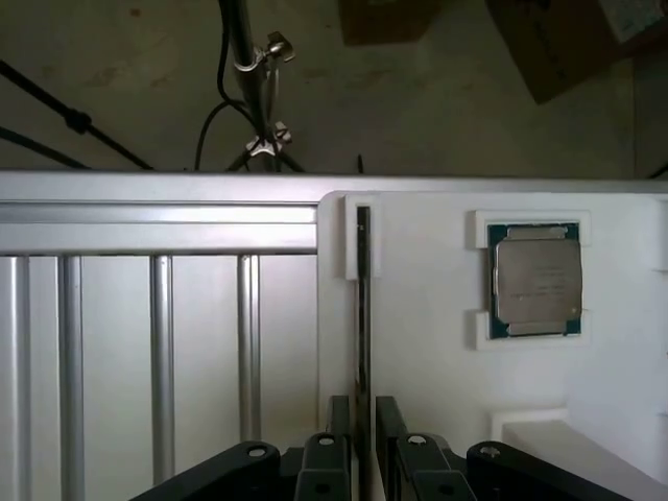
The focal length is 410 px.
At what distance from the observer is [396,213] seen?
7.61 inches

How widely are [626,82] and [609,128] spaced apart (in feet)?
0.478

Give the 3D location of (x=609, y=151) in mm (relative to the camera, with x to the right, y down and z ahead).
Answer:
(778, -292, 1145)

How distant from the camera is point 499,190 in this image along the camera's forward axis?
0.664ft

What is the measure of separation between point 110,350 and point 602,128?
53.11 inches

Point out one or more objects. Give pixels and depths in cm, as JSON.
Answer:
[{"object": "white plastic holder", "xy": [428, 356], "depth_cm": 19.4}]

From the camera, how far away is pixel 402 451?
0.103 m

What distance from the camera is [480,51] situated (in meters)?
1.102

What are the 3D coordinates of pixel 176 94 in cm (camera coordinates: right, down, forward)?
(-38.1, -39.3, 99.6)

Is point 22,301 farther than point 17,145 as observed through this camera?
No

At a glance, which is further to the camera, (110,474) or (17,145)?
(17,145)

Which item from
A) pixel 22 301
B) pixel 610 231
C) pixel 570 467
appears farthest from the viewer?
pixel 610 231

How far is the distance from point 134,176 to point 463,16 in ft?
3.886

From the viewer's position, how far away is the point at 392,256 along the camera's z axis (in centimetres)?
19.3

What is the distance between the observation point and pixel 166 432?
0.189 m

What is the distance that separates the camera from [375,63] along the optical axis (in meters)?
1.062

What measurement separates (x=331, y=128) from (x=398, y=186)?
2.917 feet

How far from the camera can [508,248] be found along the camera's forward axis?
0.611 ft
